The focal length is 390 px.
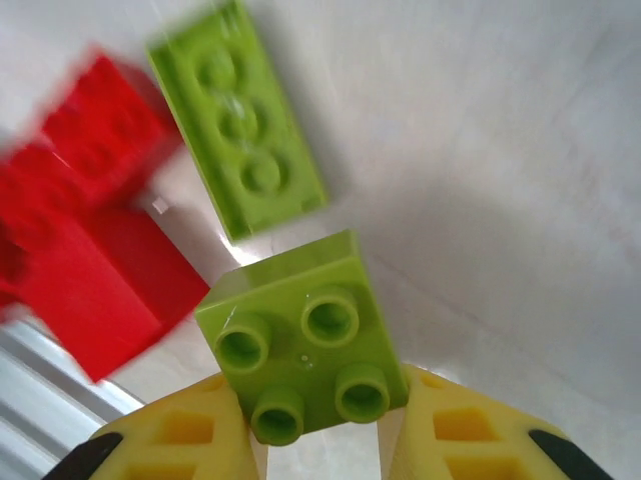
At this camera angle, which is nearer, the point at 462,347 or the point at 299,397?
the point at 299,397

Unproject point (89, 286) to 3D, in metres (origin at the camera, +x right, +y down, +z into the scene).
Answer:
(-0.063, 0.012, 0.108)

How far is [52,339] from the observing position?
0.15 metres

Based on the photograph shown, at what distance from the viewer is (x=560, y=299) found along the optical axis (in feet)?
0.37

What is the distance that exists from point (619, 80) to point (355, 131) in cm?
7.0

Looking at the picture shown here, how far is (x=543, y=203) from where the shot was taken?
11.1cm

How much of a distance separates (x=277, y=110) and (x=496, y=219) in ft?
0.23

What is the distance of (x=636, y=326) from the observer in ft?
0.36

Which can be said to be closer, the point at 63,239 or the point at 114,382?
the point at 63,239

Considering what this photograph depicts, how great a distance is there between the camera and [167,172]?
5.20 inches

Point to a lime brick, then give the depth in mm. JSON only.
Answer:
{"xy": [300, 339], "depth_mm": 72}

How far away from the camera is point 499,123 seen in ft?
0.36

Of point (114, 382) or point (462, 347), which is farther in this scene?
point (114, 382)

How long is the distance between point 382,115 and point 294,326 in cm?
7.3

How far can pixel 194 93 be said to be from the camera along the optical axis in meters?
0.12

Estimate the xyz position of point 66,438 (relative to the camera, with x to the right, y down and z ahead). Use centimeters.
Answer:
(-10.2, 8.1, 15.9)

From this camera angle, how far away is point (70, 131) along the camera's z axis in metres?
0.12

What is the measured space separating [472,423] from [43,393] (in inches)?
6.58
